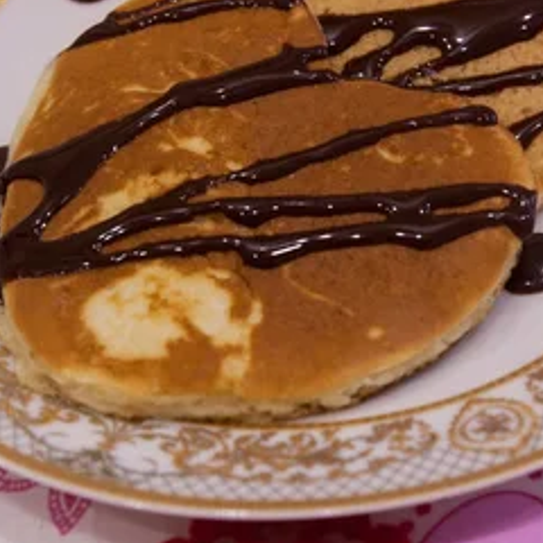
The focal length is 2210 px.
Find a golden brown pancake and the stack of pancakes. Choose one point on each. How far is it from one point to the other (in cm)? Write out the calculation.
Golden brown pancake: at (245, 216), depth ≈ 47.9 cm
Stack of pancakes: at (335, 111), depth ≈ 49.7 cm
Gap across the image ≈ 3.0 cm
Depth gap = 49.7 - 47.9 = 1.8 cm
Total distance = √(gap across the image² + depth gap²) = √(3.0² + 1.8²) = 3.5 cm
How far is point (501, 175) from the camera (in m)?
0.485
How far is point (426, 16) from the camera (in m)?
0.519
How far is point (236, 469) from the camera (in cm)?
45.4
